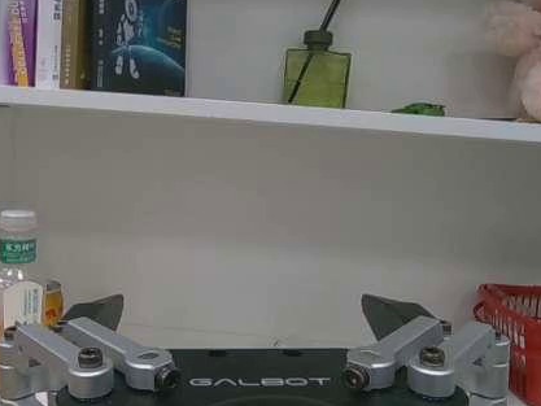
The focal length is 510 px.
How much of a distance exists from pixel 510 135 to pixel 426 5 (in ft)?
1.379

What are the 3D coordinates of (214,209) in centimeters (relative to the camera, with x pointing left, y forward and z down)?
(8.5, 76.7, 1.0)

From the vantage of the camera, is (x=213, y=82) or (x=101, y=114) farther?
(x=213, y=82)

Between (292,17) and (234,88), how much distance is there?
0.131 metres

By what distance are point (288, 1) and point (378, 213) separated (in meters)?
0.335

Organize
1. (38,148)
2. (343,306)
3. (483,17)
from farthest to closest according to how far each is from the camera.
(343,306)
(38,148)
(483,17)

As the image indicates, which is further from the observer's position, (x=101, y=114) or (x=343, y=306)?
(x=343, y=306)

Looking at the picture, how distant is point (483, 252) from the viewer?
800 millimetres

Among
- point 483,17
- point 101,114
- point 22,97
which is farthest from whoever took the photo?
point 483,17

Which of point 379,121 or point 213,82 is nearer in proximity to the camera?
point 379,121

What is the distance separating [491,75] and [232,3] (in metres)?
0.386

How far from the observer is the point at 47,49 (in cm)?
55.0

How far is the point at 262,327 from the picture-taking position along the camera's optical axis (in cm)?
79.6

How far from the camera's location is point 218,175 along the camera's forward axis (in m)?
0.760

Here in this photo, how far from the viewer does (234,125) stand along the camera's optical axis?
0.712 metres

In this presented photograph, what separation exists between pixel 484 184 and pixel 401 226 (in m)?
0.134

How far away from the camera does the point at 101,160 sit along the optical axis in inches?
29.39

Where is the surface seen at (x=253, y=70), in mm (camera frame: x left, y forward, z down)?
(25, 740, -192)

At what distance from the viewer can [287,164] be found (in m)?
0.763

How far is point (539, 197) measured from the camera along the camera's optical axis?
0.793 m

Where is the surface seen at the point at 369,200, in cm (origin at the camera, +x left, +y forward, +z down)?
(-14.4, 77.8, -0.4)

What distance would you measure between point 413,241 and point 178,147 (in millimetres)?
378

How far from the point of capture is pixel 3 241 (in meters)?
0.508
